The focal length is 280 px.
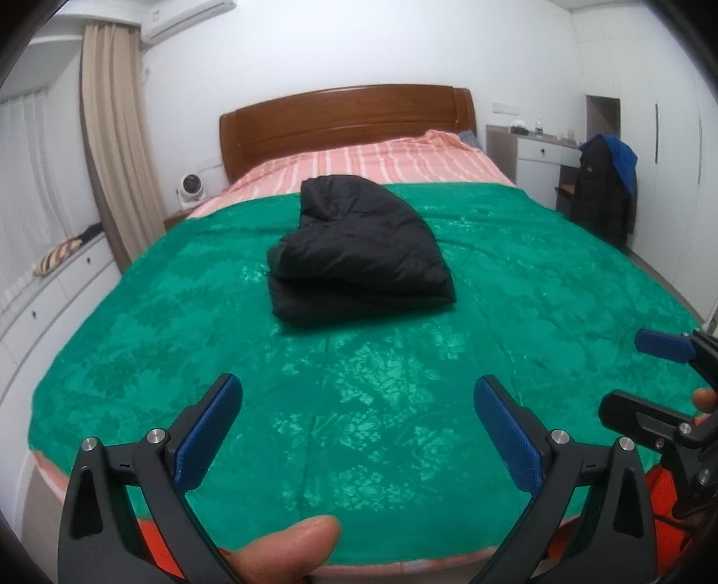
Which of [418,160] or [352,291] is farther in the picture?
[418,160]

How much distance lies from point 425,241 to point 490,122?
6.464ft

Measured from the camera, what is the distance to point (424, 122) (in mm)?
1616

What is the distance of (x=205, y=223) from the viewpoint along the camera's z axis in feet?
3.30

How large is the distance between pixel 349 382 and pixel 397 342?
0.308 feet

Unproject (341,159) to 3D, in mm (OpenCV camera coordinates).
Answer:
(-85, -821, 1499)

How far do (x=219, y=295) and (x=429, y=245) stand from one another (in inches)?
16.99

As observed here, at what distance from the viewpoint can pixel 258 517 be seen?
198 mm

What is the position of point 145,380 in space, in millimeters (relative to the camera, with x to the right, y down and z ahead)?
(-346, 136, 347)

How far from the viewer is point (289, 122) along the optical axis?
5.335 ft

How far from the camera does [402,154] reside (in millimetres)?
1524

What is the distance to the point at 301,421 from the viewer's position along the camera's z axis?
11.62 inches

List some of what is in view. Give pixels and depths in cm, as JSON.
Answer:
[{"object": "black puffy quilted jacket", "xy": [359, 249], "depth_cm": 38.8}, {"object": "brown wooden headboard", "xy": [348, 119], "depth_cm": 162.3}, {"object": "green patterned bedspread", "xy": [359, 382], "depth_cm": 33.7}]

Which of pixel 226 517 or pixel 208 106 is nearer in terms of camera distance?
pixel 226 517

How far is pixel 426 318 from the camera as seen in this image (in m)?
0.42

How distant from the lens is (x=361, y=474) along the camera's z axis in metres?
0.24

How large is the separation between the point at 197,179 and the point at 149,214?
512mm

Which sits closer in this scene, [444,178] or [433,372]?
[433,372]
